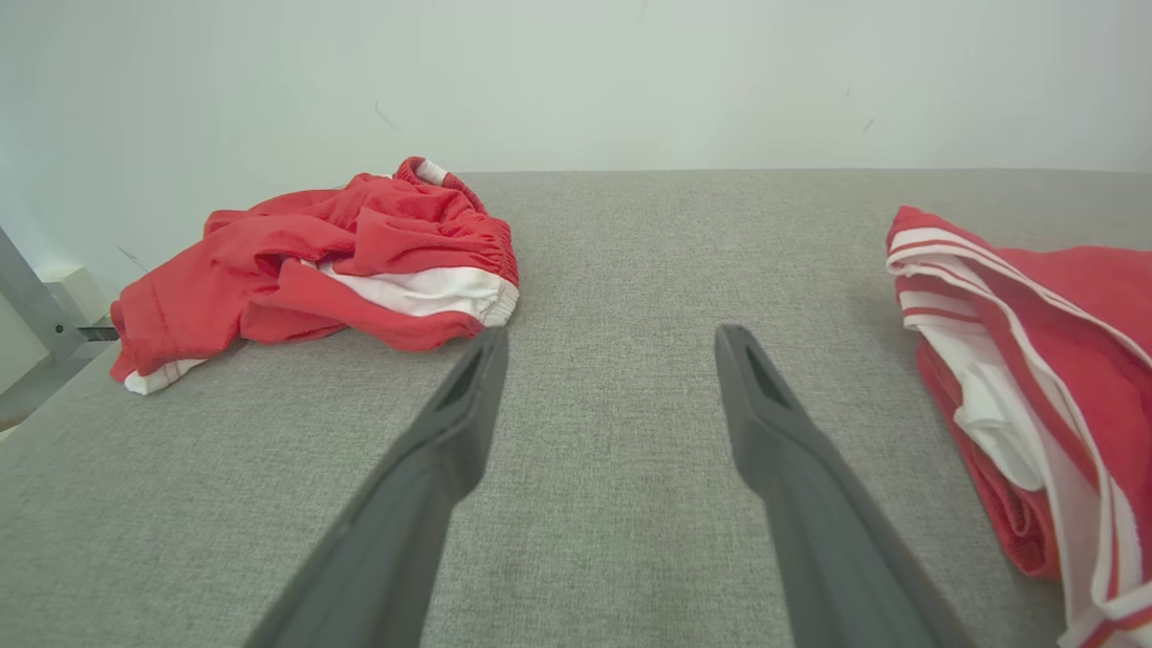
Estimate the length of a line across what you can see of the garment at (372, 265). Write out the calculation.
Physical size ≈ 21.4 cm
Edges: (119, 336), (509, 228)
Size in pixels = sqrt((509 - 119)^2 + (336 - 228)^2) = 405 px
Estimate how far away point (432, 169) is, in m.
0.352
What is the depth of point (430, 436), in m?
0.079
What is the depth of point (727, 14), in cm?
53.4
